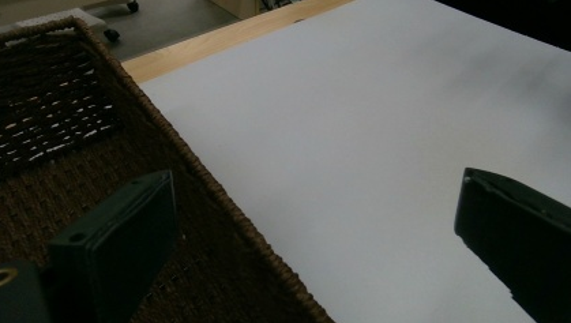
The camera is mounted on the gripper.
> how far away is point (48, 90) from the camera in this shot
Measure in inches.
9.9 inches.
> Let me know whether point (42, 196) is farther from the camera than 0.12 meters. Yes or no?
yes
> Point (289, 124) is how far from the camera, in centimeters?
33.7 centimeters or so.
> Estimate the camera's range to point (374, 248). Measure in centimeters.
I'd say 24.4 centimeters.
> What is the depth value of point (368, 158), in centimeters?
The camera is 30.9 centimeters from point (368, 158).
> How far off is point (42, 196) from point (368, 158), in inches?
approx 12.1 inches
